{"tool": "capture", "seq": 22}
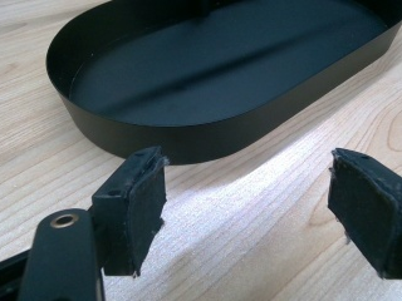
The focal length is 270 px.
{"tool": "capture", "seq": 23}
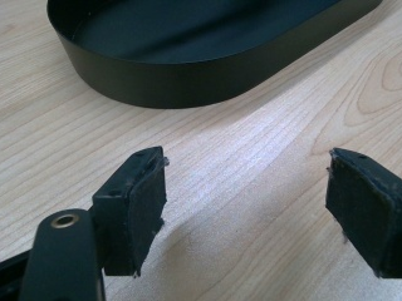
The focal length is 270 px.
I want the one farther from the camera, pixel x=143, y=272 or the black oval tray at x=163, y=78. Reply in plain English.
The black oval tray at x=163, y=78, it's more distant.
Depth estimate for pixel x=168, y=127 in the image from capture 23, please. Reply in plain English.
Looks like 5.9 inches.
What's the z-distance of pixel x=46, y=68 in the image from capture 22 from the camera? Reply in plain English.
That's 6.1 inches.
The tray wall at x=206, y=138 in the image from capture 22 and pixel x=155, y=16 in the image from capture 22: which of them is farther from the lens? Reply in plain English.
My answer is pixel x=155, y=16 in the image from capture 22.
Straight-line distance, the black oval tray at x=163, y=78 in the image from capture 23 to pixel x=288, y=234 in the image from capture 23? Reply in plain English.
Straight line: 3.7 inches.
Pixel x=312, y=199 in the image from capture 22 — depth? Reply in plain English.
The camera is 5.4 inches from pixel x=312, y=199 in the image from capture 22.
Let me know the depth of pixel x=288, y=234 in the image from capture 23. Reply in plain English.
4.5 inches or so.
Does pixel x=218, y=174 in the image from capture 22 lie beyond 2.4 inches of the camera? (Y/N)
Y
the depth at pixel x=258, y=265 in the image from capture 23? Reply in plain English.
Roughly 4.2 inches from the viewpoint.
